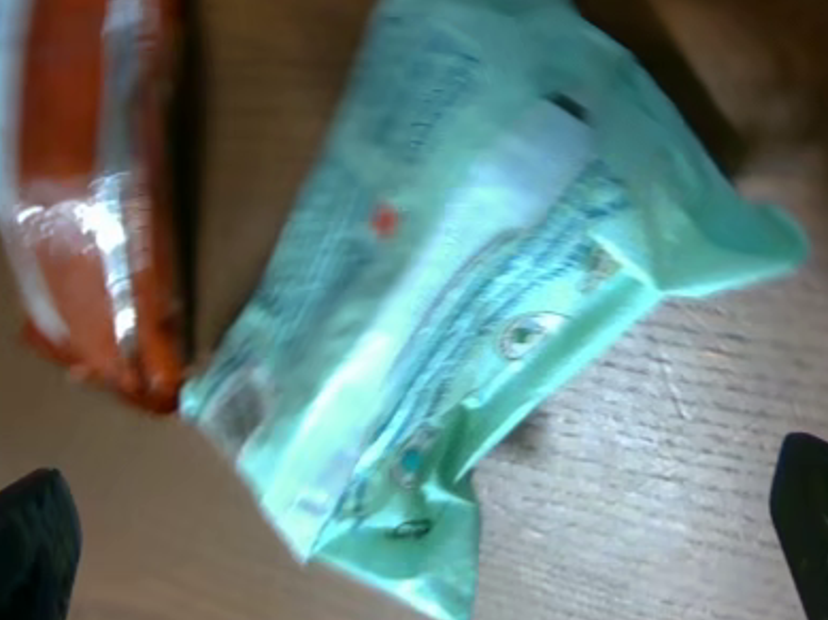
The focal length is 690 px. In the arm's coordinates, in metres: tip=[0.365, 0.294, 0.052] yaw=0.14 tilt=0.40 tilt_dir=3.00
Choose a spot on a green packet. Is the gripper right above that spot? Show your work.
Green packet: at (522, 207)
Going straight down, the gripper lands at: (460, 424)
Offset right in the image ≈ 0.010 m
Offset up in the image ≈ 0.039 m
Image right, in the arm's axes = (cos(yaw), sin(yaw)) = (cos(0.14), sin(0.14)) = (0.990, 0.140)
Image up, in the arm's axes = (-sin(yaw), cos(yaw)) = (-0.140, 0.990)
Move = offset right × image right + offset up × image up = 0.010 × (0.990, 0.140) + 0.039 × (-0.140, 0.990) = (0.004, 0.040) m
Target = tip + move = (0.365, 0.294) + (0.004, 0.040) = (0.369, 0.334) m
Distance to move = √(0.004² + 0.040²) = 0.040 m
Lined up (within 0.02 m)? 0.040 ≥ 0.02, so no
